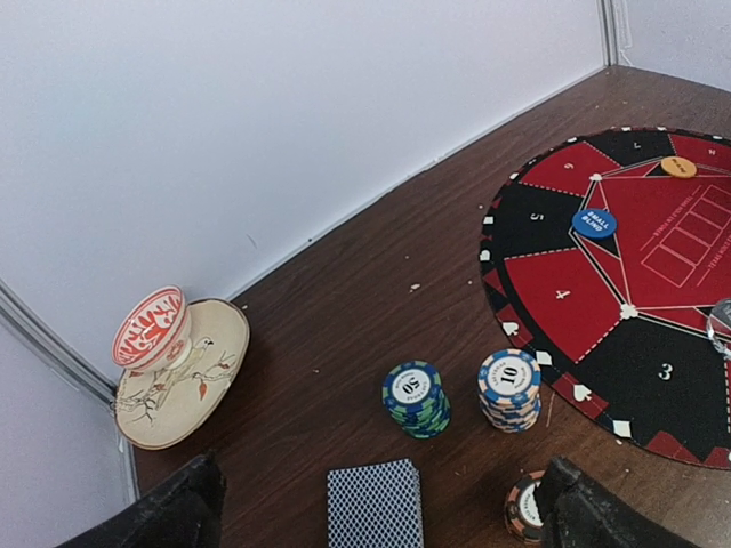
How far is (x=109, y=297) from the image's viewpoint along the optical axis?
41.3 centimetres

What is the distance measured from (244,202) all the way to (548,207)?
14.33 inches

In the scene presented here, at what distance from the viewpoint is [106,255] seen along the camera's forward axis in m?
0.389

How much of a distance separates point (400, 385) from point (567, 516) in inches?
7.18

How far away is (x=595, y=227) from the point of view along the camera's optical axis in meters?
0.345

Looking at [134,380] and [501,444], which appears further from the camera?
[134,380]

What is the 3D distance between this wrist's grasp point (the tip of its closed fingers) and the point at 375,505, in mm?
165

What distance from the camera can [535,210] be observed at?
1.312 ft

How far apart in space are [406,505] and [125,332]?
380mm

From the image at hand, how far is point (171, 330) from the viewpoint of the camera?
35.7cm

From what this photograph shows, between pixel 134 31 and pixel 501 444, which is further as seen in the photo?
pixel 134 31

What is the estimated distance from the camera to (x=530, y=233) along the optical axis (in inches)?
14.83

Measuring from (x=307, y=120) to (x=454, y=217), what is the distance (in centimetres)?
21.9

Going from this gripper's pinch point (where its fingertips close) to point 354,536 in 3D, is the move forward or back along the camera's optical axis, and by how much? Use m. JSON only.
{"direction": "forward", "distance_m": 0.123}

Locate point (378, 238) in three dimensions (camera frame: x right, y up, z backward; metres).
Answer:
(0.003, 0.057, -0.463)

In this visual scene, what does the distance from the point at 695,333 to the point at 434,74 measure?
47.2cm

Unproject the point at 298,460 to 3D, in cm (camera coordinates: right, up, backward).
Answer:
(-6.3, -14.3, -28.8)

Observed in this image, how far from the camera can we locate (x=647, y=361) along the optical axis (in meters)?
0.240

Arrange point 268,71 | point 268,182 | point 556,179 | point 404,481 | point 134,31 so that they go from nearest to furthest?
point 404,481 < point 134,31 < point 268,71 < point 556,179 < point 268,182

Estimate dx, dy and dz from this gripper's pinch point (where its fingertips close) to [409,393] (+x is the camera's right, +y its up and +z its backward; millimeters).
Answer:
(21, -18, -155)

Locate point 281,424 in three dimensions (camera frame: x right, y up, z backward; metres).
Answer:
(-0.084, -0.122, -0.318)

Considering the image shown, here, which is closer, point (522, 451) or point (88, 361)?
point (522, 451)

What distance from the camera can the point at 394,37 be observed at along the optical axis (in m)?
0.447

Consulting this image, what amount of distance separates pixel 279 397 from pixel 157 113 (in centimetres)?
33.3

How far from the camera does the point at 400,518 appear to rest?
0.218 meters

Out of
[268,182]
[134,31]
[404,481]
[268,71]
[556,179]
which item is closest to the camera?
[404,481]

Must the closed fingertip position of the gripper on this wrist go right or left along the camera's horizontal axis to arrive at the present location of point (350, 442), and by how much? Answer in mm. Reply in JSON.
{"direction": "left", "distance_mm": 22}
